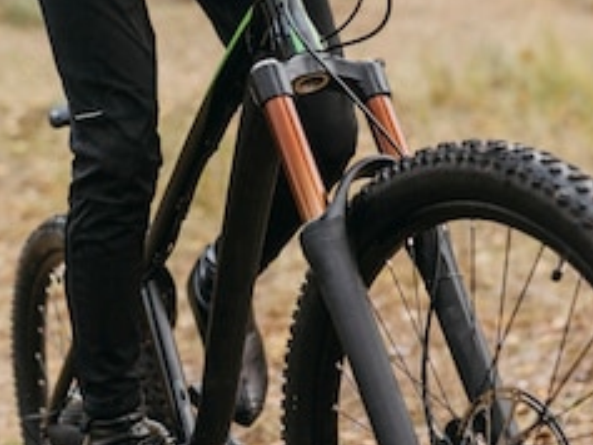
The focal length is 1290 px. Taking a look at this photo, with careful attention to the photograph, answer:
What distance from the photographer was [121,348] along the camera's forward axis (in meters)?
2.67

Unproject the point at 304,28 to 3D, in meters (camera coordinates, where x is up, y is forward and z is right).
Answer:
(0.33, 2.24, 0.01)

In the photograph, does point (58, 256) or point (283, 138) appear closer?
point (283, 138)

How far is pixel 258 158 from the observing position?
225cm

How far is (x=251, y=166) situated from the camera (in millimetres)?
2262

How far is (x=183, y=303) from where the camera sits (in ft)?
19.6

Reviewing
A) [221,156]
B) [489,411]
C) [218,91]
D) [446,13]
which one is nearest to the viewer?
[489,411]

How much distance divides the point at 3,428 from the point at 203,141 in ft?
8.57

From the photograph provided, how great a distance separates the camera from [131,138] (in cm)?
250

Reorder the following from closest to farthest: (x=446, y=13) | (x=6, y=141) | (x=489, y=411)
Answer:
(x=489, y=411), (x=6, y=141), (x=446, y=13)

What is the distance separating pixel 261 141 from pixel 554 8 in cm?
1482

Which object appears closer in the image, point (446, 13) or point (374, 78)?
point (374, 78)

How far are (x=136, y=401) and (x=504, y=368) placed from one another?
6.25ft

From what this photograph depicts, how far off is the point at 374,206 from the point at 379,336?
0.66 feet

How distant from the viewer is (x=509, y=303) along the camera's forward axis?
16.3 ft

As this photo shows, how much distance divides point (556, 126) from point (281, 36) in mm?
5133

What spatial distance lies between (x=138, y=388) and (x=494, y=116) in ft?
17.4

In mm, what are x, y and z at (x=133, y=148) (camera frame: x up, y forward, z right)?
(141, 2506, -309)

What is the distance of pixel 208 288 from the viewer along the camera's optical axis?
9.03ft

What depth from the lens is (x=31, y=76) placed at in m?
12.2

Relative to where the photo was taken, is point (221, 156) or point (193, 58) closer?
point (221, 156)

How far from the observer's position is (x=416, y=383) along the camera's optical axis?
232 centimetres

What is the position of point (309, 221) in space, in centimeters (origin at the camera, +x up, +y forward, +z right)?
(0, 202, 2)
